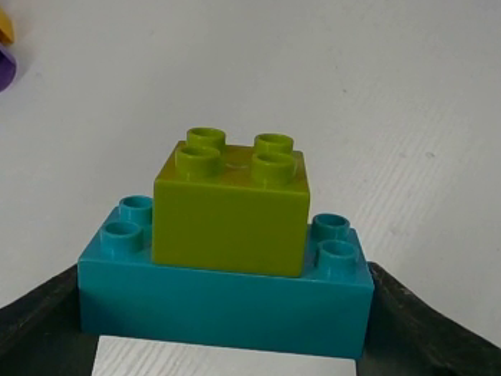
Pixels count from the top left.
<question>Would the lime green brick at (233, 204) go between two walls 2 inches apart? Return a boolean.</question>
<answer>true</answer>
